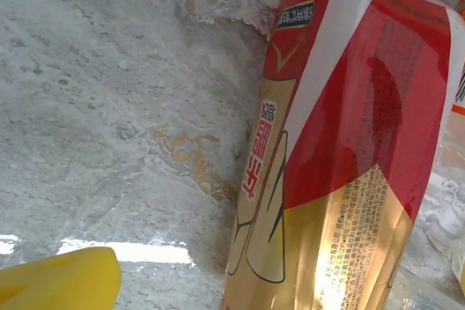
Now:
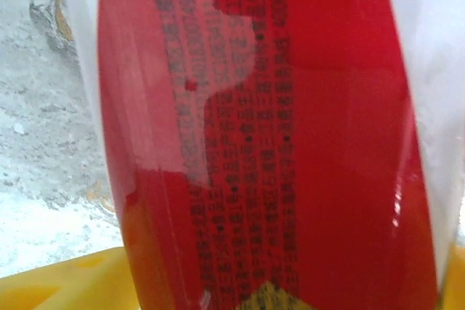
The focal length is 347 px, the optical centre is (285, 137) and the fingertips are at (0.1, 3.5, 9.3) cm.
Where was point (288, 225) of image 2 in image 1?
[392, 138]
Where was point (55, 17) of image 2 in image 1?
out of view
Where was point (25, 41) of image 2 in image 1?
[158, 3]
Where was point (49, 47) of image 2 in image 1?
[174, 13]
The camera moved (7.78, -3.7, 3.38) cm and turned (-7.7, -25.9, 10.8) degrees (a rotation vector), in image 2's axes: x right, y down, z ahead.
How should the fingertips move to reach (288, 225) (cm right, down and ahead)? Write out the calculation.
Same point in image 1: (392, 138)
Lens distortion: small
Corrected for the turn = (392, 138) rotated by (7.7, 25.9, -10.8) degrees = (604, 38)
Parallax in x = 604 - 288 = 316 px
Pixels from centre = 604 - 285 = 319 px
Depth = (focal length * move right - pixels from centre * move ahead) / parallax = (347 * 7.78 - 319 * 3.38) / 316 = (2699.66 - 1078.22) / 316 = 1621.44 / 316 = 5.1 cm
Right of the camera = (x - centre x) * depth / focal length = (288 - 285) * 5.1 / 347 = 0.0 cm
Down from the camera = (y - centre y) * depth / focal length = (225 - 137) * 5.1 / 347 = 1.3 cm
From the fingertips = (right, down, depth) - fingertips = (0.0, 1.3, 5.1) - (0.1, 3.5, 9.3) = (-0.1, -2.2, -4.2) cm
Between the fingers? no
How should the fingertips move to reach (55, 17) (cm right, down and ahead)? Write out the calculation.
Same point in image 1: out of view, so can't triangulate
Depth by eye ~ 9.9 cm
Right of the camera ~ -6.7 cm
Down from the camera ~ -3.5 cm
From the fingertips = (right, down, depth) - fingertips = (-6.7, -3.5, 9.9) - (0.1, 3.5, 9.3) = (-6.8, -7.0, 0.6) cm
Between the fingers? no
